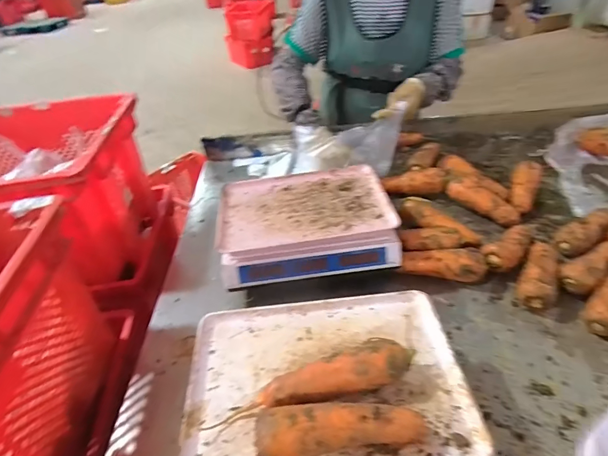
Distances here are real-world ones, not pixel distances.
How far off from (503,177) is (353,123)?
1.533 ft

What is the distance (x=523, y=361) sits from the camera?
1.959ft

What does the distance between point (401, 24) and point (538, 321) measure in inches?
31.70

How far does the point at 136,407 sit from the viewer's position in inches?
23.28

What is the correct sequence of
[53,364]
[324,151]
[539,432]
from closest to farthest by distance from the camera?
[539,432] < [53,364] < [324,151]

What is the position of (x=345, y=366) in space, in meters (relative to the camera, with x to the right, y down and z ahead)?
(0.048, 0.161, 0.432)

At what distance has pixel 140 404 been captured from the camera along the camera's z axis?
596 mm

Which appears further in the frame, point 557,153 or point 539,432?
point 557,153

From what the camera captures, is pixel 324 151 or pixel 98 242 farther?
pixel 324 151

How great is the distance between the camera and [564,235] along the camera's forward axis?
760 millimetres

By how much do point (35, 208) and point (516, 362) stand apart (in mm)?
818

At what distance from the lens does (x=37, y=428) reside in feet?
1.703

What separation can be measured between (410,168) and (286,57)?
0.470m

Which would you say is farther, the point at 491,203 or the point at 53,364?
the point at 491,203

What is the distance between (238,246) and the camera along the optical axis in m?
0.689

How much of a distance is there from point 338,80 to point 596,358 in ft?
3.097

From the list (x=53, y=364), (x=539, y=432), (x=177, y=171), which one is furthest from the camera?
(x=177, y=171)

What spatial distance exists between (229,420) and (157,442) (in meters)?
0.188

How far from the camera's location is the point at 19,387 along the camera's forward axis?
1.621 feet

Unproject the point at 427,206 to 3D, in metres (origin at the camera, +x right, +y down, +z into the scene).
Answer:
(0.276, -0.048, 0.836)

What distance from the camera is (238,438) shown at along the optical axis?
423 millimetres

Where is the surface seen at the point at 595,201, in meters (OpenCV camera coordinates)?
(0.697, -0.063, 0.894)

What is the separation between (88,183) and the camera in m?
0.750
